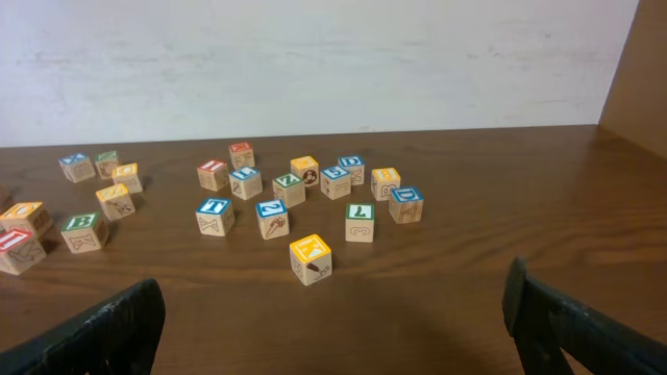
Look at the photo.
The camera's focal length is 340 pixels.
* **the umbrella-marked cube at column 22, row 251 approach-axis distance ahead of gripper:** 7.8 inches
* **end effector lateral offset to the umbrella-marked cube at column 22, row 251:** Left: 12.0 inches
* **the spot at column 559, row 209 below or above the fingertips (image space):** Above
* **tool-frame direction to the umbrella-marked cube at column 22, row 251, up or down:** Down
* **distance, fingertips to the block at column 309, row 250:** 8.5 inches
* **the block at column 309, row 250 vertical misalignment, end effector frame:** Down: 4.3 inches
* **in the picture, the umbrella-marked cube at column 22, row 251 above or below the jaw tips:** Above
